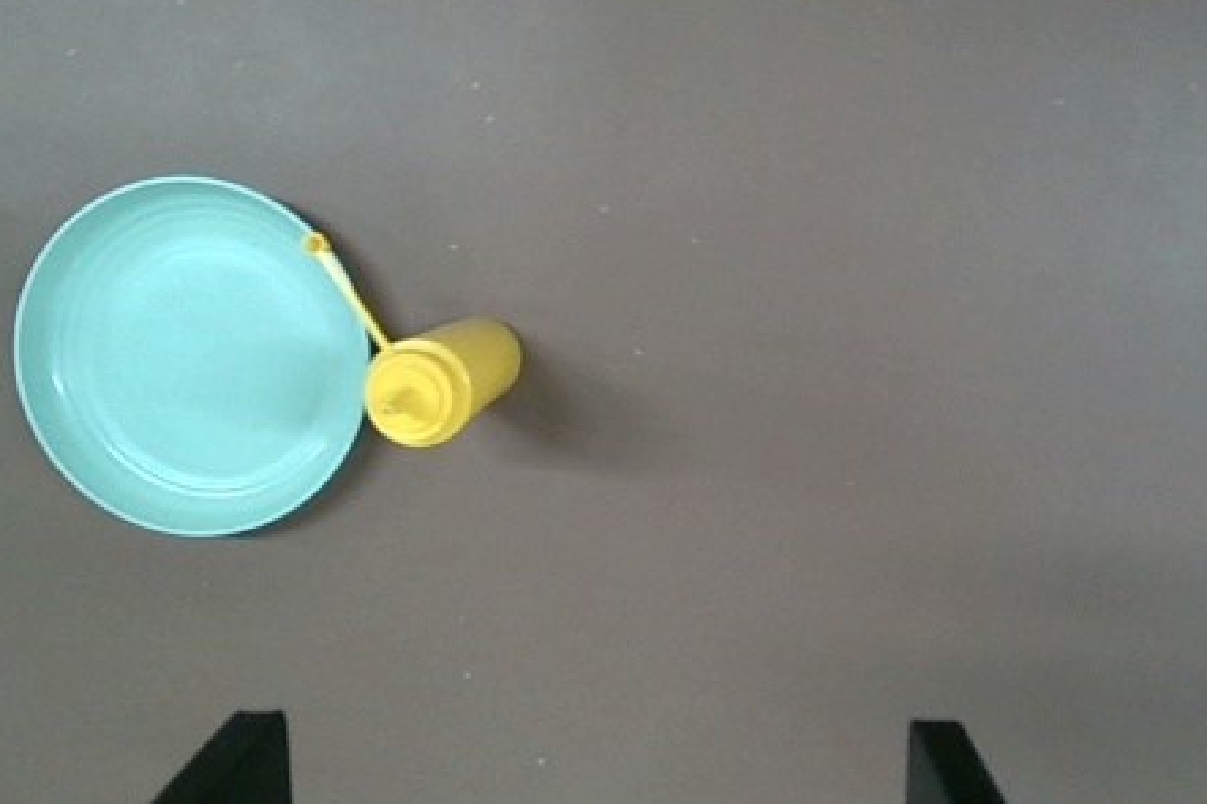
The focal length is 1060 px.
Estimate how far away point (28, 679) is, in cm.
62.2
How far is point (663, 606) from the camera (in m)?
0.61
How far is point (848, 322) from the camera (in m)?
0.59
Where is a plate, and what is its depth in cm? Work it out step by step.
Position in the image: (189, 347)
Opposite edges: (100, 200), (273, 519)
Size in pixels = sqrt((273 - 100)^2 + (519 - 200)^2) = 363 px
Real size ≈ 19.7 cm
Distance = focal length * real size / size in pixels = 1060 * 19.7 / 363 = 57.5 cm
